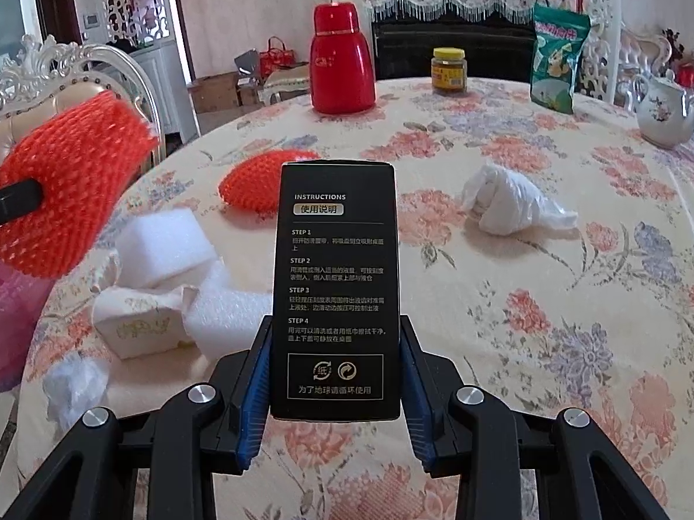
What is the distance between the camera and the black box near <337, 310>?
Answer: About 10.4 centimeters
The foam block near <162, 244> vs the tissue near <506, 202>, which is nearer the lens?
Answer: The foam block
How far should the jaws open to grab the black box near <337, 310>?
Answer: About 3.7 centimeters
